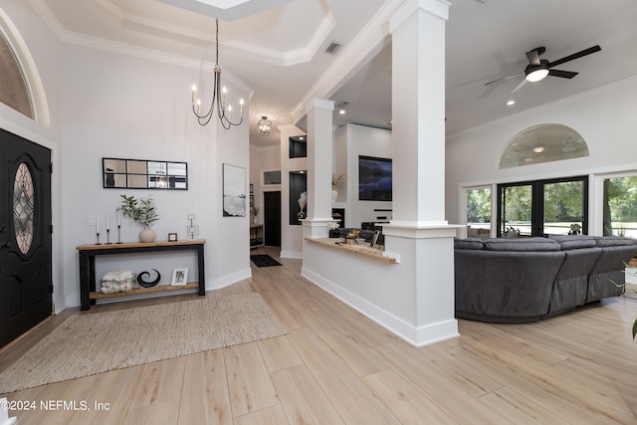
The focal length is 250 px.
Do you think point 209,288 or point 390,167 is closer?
point 209,288

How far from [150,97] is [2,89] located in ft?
4.82

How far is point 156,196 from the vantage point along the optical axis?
3.59 meters

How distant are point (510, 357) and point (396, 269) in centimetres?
108

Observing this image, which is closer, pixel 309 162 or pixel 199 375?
pixel 199 375

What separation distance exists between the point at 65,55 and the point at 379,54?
3962mm

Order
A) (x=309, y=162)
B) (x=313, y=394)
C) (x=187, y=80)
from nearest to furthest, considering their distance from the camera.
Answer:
1. (x=313, y=394)
2. (x=187, y=80)
3. (x=309, y=162)

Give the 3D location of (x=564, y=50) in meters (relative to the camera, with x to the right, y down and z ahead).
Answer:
(3.39, -2.23, 3.50)

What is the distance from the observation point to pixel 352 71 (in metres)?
3.45

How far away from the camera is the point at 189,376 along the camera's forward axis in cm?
181

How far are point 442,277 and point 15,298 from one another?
3930 mm

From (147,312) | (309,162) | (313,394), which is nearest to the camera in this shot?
(313,394)

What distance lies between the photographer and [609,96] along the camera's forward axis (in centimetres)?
457

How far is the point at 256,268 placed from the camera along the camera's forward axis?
5277 mm

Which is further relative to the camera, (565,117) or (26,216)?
(565,117)

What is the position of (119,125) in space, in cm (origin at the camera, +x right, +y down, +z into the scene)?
(-266, -116, 340)

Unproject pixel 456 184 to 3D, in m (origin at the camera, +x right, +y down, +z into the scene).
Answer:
(3.98, -0.81, 7.35)

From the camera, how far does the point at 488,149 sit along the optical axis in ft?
21.3

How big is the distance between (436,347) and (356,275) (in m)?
1.15

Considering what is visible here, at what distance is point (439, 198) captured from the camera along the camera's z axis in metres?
2.35

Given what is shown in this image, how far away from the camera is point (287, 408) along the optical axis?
59.6 inches

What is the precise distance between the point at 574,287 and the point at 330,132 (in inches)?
153

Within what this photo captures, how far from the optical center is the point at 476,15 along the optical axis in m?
2.77
